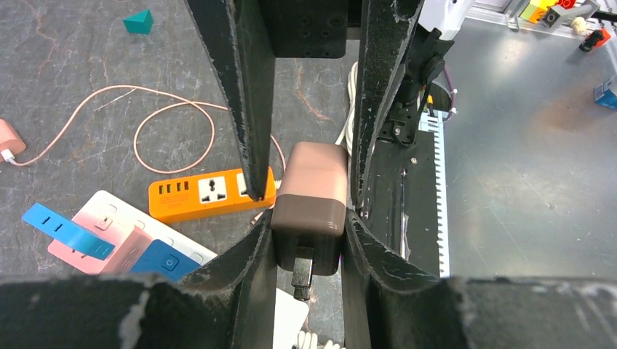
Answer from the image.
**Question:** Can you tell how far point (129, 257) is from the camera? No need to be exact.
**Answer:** Estimated at 335 millimeters.

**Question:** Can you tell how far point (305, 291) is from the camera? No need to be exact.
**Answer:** Estimated at 114 millimeters.

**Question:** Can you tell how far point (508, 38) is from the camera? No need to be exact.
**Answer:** Estimated at 653 millimeters.

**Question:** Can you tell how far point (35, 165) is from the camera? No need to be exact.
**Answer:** Estimated at 426 millimeters.

